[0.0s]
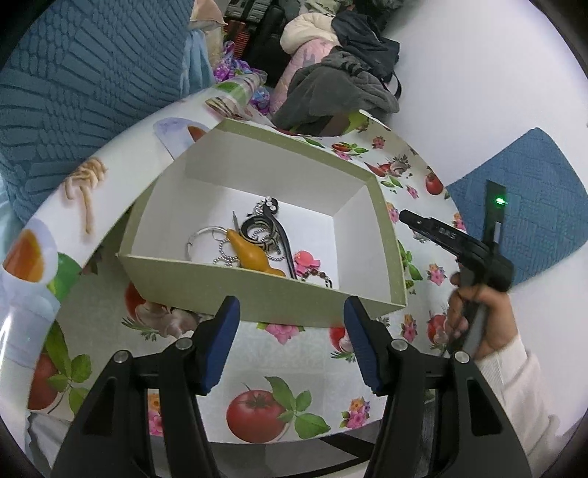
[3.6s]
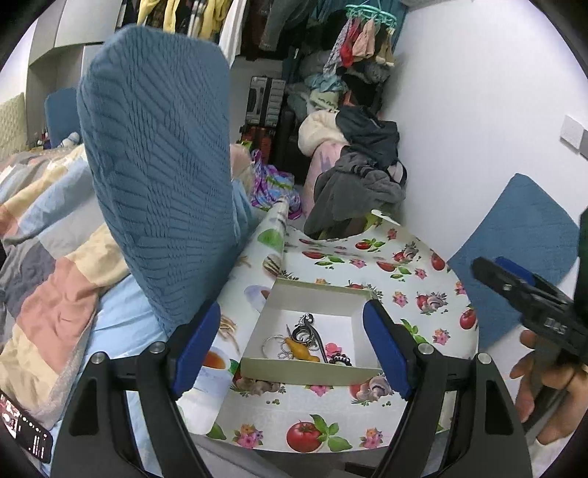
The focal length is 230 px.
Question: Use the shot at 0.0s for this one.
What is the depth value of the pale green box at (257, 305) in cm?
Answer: 19.1

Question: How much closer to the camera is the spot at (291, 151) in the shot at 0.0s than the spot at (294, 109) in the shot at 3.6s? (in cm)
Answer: 119.0

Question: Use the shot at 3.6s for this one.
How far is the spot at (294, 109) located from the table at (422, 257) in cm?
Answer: 133.0

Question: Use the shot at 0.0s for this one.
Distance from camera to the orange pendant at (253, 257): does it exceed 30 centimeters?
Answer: No.

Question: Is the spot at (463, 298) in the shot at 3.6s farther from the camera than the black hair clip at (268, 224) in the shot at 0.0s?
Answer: Yes.

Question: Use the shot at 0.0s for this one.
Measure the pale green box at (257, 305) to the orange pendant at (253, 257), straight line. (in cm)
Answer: 6.6

